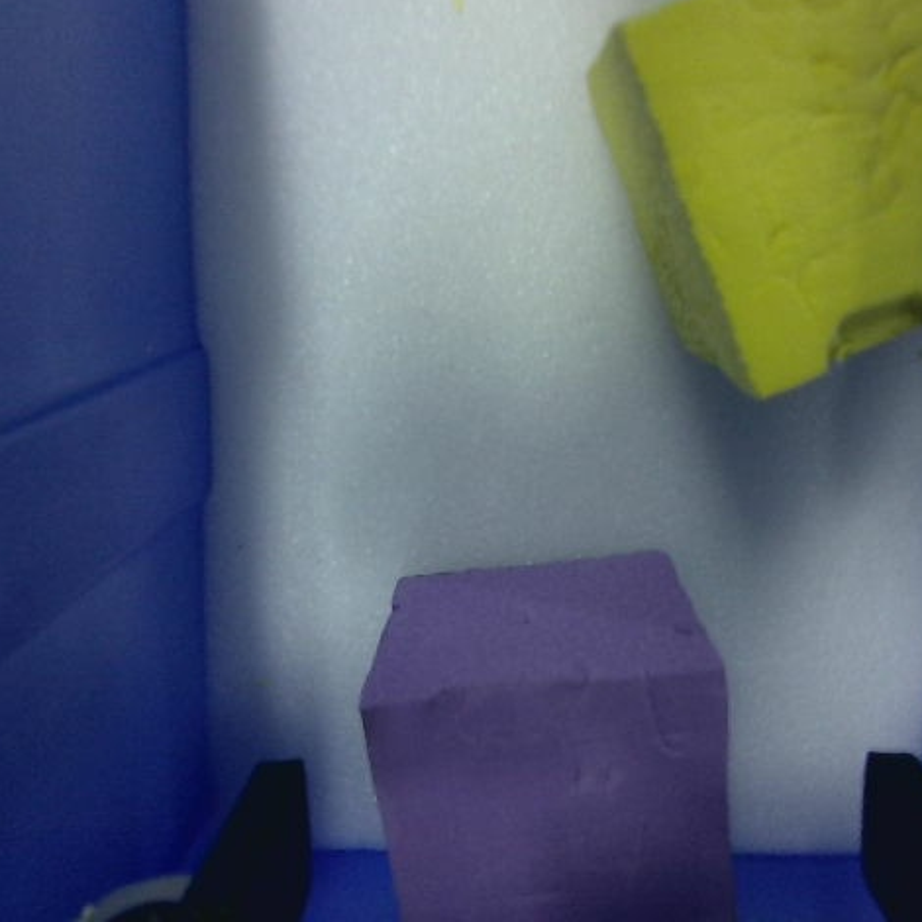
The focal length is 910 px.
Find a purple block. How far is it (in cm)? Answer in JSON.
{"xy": [554, 746], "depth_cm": 15.0}
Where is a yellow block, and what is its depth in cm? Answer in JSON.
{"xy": [854, 167], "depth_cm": 12.8}
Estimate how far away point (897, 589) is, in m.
0.20
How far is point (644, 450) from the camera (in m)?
0.19
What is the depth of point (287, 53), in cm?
17.6
